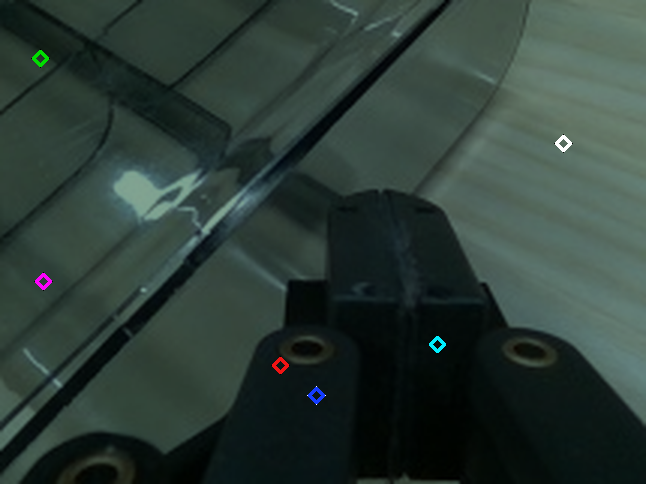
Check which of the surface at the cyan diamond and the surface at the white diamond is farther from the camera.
surface at the white diamond
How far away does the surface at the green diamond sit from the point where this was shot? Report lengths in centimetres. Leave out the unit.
15.7
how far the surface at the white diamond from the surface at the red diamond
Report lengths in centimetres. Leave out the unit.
9.3
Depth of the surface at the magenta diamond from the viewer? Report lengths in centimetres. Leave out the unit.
11.3
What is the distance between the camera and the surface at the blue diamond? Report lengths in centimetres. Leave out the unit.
6.2
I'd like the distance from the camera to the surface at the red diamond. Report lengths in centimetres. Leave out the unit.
6.6
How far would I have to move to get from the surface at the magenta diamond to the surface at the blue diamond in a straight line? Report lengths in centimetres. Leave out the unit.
7.0
